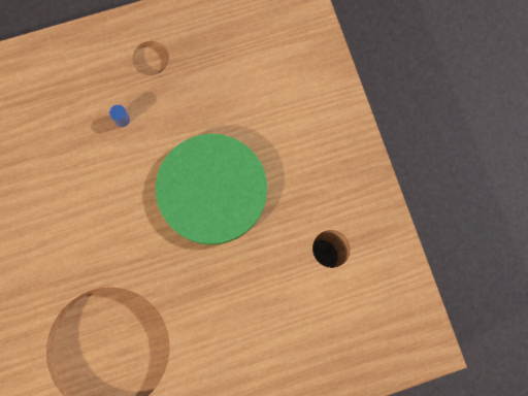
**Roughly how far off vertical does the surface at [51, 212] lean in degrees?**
Roughly 90 degrees.

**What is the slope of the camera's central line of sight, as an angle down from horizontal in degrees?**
Roughly 80 degrees.

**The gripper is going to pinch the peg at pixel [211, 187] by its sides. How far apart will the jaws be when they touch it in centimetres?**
Roughly 4.4 cm.

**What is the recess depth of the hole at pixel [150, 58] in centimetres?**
Roughly 0.4 cm.

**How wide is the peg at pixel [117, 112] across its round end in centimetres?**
Roughly 0.6 cm.

